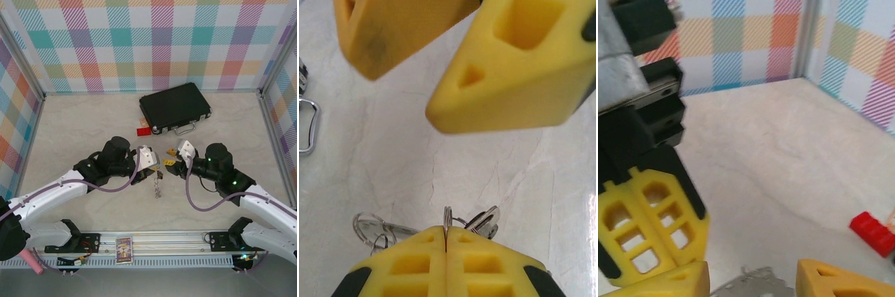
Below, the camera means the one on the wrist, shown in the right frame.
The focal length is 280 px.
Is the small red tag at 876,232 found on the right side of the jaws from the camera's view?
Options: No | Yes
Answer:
Yes
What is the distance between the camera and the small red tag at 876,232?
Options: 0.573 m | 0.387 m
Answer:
0.387 m
